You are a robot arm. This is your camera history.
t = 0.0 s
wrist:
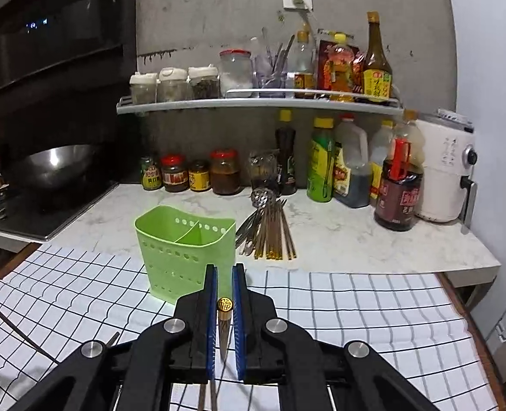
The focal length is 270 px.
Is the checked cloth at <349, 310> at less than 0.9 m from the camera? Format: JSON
{"value": true}
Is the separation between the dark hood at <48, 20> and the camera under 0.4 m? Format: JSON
{"value": false}
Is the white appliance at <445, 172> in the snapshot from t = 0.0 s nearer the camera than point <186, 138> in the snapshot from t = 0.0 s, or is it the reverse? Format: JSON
{"value": "white appliance at <445, 172> in the snapshot from t = 0.0 s"}
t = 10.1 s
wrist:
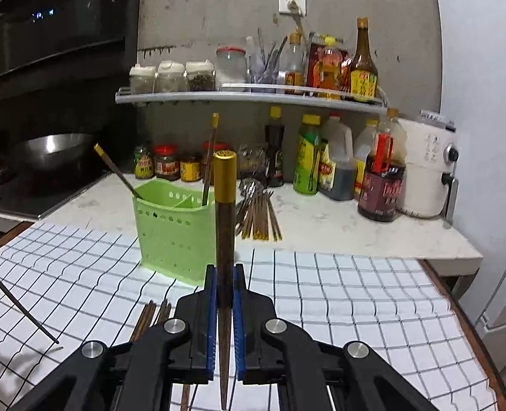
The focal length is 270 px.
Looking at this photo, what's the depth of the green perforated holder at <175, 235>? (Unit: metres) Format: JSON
{"value_m": 0.375}
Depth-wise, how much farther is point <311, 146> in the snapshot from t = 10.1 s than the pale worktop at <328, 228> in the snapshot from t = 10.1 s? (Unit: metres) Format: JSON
{"value_m": 0.137}
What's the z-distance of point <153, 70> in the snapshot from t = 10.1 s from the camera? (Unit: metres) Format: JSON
{"value_m": 0.693}
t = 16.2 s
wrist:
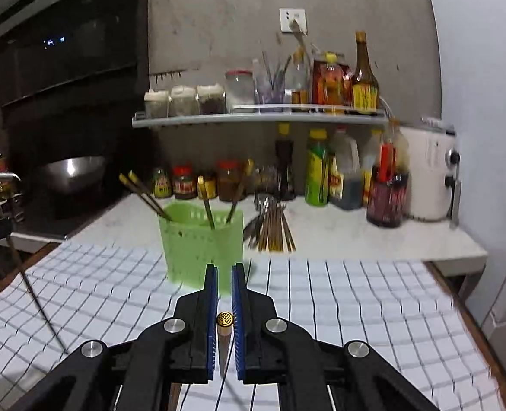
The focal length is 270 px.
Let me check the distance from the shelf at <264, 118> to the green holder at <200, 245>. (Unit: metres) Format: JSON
{"value_m": 0.451}
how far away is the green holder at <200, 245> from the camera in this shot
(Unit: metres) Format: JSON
{"value_m": 0.421}
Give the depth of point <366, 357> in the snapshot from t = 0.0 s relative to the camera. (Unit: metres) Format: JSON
{"value_m": 0.057}
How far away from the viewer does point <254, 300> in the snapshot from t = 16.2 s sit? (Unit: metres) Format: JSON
{"value_m": 0.093}
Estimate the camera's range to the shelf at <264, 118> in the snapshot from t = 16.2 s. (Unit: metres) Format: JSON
{"value_m": 0.727}
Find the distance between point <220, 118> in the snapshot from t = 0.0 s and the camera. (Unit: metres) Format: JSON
{"value_m": 0.781}
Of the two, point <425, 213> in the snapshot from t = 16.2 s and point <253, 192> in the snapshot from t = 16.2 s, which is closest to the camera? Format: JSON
{"value": "point <425, 213> in the snapshot from t = 16.2 s"}
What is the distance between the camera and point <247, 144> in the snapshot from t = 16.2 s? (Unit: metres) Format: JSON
{"value_m": 0.888}
